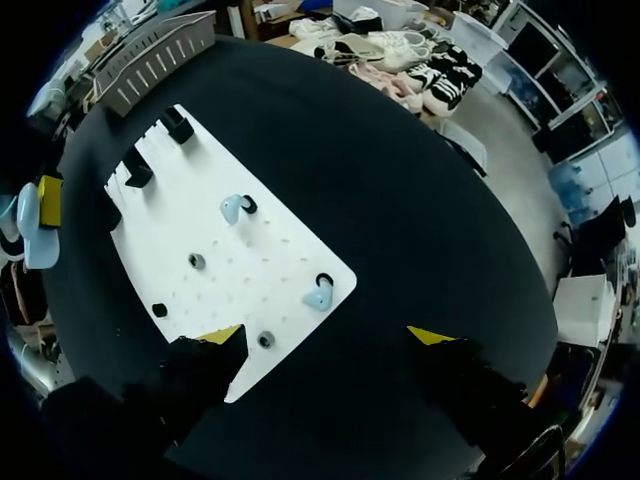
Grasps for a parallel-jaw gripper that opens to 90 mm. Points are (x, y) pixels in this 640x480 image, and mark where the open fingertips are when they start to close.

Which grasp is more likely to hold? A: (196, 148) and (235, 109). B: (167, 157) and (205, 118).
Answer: B

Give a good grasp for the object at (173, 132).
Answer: [[166, 161], [210, 118]]

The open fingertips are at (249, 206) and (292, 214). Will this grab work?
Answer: No

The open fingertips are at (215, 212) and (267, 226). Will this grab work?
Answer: Yes

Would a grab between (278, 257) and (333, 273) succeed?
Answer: No

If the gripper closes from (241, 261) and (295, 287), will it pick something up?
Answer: No

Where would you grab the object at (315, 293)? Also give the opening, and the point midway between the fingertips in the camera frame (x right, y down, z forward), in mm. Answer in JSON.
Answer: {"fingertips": [[315, 272], [321, 322]], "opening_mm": 35, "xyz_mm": [-4, 32, 142]}

